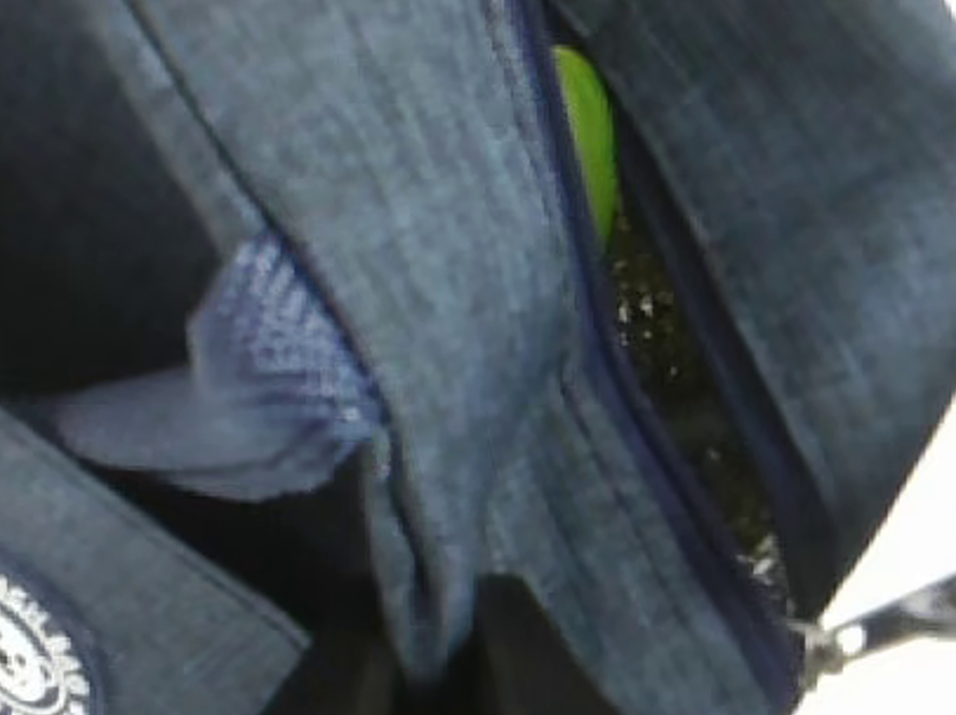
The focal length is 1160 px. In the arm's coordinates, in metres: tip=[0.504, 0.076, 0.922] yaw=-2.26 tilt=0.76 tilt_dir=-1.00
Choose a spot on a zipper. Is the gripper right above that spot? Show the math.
Zipper: pixel (599, 356)
Going straight down, the gripper lands at: (219, 696)
Offset right in the picture ≈ 0.012 m
Offset up in the picture ≈ 0.027 m
Picture right, in the arm's axes = (cos(yaw), sin(yaw)) = (cos(-2.26), sin(-2.26)) = (-0.636, -0.772)
Picture up, in the arm's axes = (-sin(yaw), cos(yaw)) = (0.772, -0.636)
Move = offset right · picture right + offset up · picture up = 0.012 · (-0.636, -0.772) + 0.027 · (0.772, -0.636) = (0.013, -0.026) m
Goal = tip + move = (0.504, 0.076) + (0.013, -0.026) = (0.517, 0.050) m
Distance to move = √(0.013² + (-0.026)²) = 0.029 m
Lined up (within 0.02 m)? 0.029 ≥ 0.02, so no
